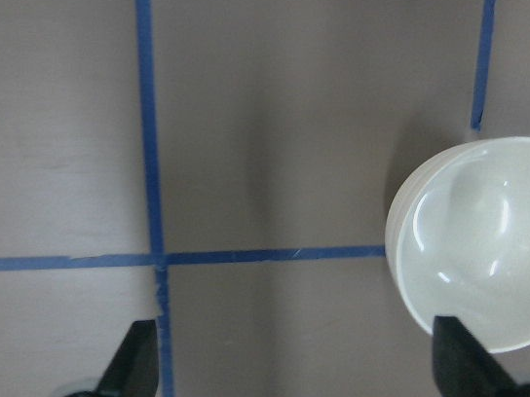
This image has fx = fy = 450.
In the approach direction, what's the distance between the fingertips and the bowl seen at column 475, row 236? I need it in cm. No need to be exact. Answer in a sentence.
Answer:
Along the gripper's pointing direction, the bowl lies ahead of the fingertips by 21 centimeters.
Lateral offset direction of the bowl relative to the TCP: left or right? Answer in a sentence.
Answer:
In this image, the bowl sits on the gripper's right.
